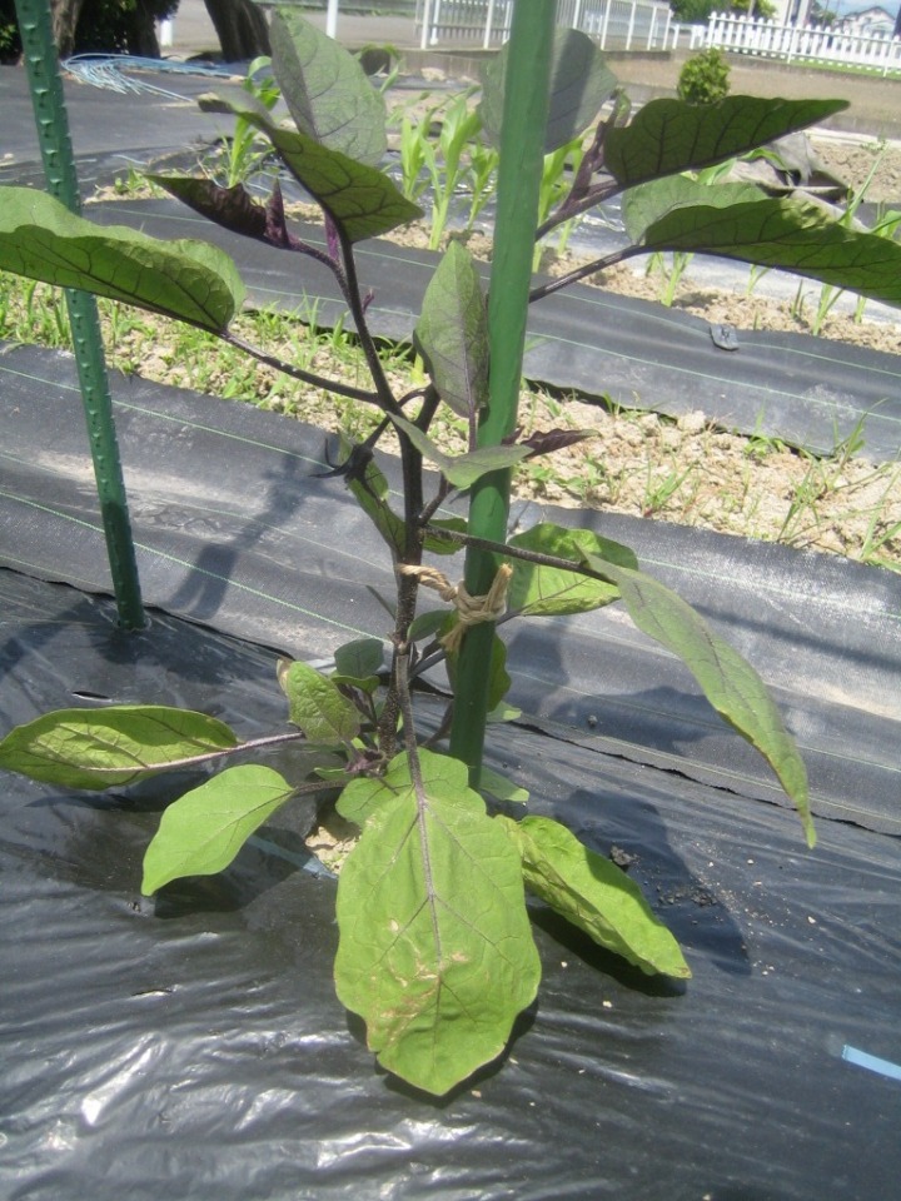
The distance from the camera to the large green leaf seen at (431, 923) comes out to 80 centimeters.
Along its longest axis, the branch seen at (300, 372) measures 9 centimeters.
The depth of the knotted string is 86 centimeters.
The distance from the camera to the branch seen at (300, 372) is 80 centimeters.
